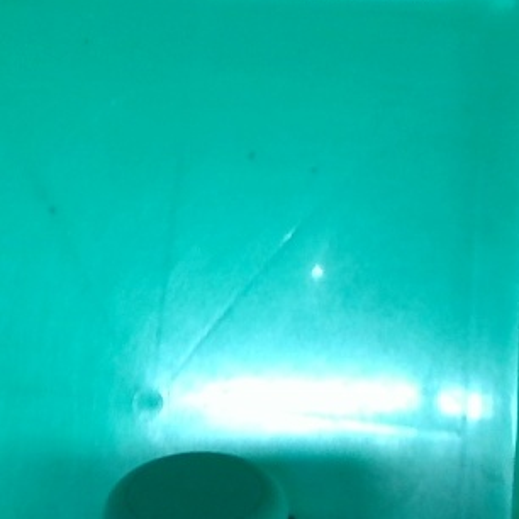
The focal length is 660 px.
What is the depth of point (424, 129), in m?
0.206
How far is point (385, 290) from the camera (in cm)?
19.7
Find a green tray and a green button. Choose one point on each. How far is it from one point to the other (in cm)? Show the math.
Green tray: pixel (117, 187), depth ≈ 21.1 cm
Green button: pixel (189, 514), depth ≈ 13.2 cm
Offset across the image ≈ 8.7 cm
Depth offset = 21.1 − 13.2 = 7.9 cm
Distance = √(offset across the image² + depth offset²) = √(8.7² + 7.9²) = 11.8 cm
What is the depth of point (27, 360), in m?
0.202
